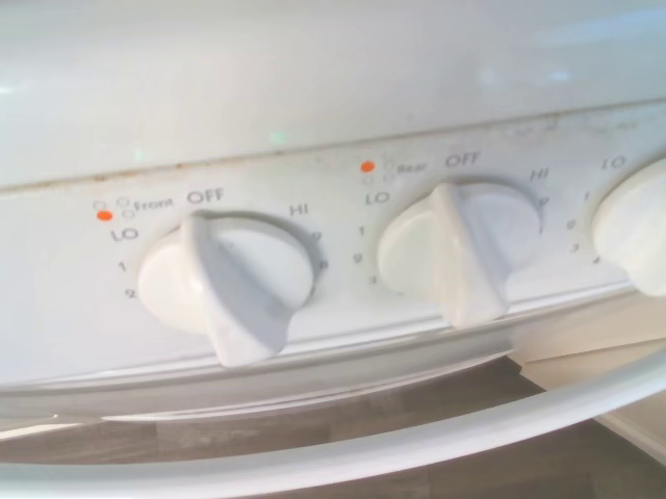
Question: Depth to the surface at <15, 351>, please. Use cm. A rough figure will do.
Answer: Approximately 20 cm

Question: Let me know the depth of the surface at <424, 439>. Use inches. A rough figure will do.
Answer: Approximately 10 in

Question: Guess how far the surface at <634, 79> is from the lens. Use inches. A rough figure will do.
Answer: Approximately 6 in

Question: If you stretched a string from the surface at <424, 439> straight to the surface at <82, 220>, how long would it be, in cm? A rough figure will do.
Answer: Approximately 17 cm

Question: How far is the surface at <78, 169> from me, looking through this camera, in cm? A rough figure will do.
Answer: Approximately 15 cm

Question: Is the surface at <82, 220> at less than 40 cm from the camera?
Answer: Yes

